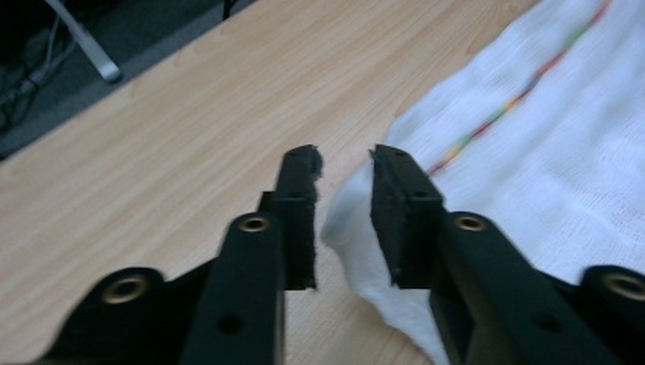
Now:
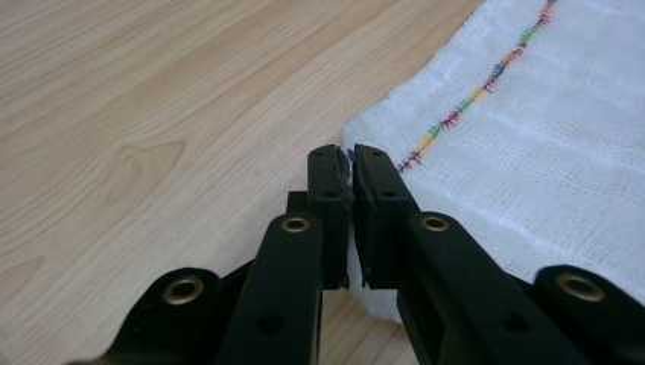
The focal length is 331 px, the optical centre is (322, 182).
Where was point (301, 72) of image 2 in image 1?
hidden
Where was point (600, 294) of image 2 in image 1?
on the gripper
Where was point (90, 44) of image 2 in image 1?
[96, 225]
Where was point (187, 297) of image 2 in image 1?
on the gripper
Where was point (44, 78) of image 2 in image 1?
[56, 262]
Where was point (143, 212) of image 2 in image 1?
out of view
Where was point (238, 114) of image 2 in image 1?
hidden
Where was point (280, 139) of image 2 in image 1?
hidden
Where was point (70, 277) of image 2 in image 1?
out of view
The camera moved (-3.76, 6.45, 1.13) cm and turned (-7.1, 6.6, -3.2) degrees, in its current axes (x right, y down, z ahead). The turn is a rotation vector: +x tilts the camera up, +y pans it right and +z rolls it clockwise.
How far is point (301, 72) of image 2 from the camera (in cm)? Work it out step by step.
Match in image 1: hidden, so can't triangulate
Depth ≈ 16.0 cm
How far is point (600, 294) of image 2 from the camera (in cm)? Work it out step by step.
Match in image 1: it moves with the camera, so can't triangulate
Depth ≈ 5.8 cm
